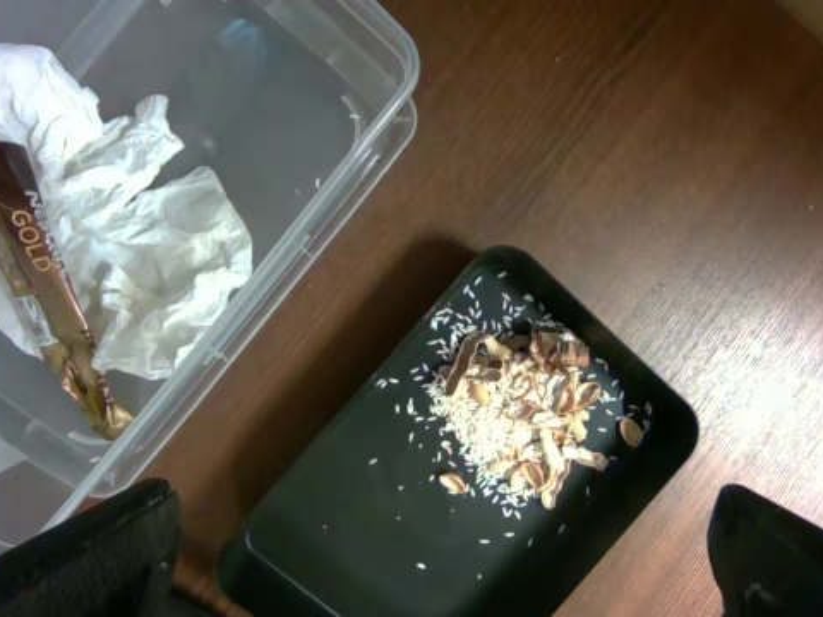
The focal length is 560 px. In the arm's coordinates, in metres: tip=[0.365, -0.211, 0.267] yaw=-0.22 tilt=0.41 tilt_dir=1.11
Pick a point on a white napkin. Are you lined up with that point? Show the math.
White napkin: at (155, 245)
Where the gripper would land: (400, 349)
Offset right in the picture ≈ -0.143 m
Offset up in the picture ≈ 0.064 m
Picture right, in the arm's axes = (cos(yaw), sin(yaw)) = (cos(-0.22), sin(-0.22)) = (0.976, -0.218)
Picture up, in the arm's axes = (-sin(yaw), cos(yaw)) = (0.218, 0.976)
Move = offset right * picture right + offset up * picture up = -0.143 * (0.976, -0.218) + 0.064 * (0.218, 0.976) = (-0.126, 0.094) m
New position = tip + move = (0.365, -0.211) + (-0.126, 0.094) = (0.239, -0.117) m
Length of the move = sqrt((-0.126)^2 + 0.094^2) = 0.157 m
Lined up (within 0.02 m)? 0.157 >= 0.02, so no
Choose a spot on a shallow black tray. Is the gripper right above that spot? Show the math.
Shallow black tray: at (336, 539)
Where the gripper would land: (400, 349)
Offset right in the picture ≈ -0.042 m
Offset up in the picture ≈ -0.127 m
Picture right, in the arm's axes = (cos(yaw), sin(yaw)) = (cos(-0.22), sin(-0.22)) = (0.976, -0.218)
Picture up, in the arm's axes = (-sin(yaw), cos(yaw)) = (0.218, 0.976)
Move = offset right * picture right + offset up * picture up = -0.042 * (0.976, -0.218) + (-0.127) * (0.218, 0.976) = (-0.069, -0.115) m
New position = tip + move = (0.365, -0.211) + (-0.069, -0.115) = (0.296, -0.326) m
Length of the move = sqrt((-0.069)^2 + (-0.115)^2) = 0.134 m
Lined up (within 0.02 m)? 0.134 >= 0.02, so no
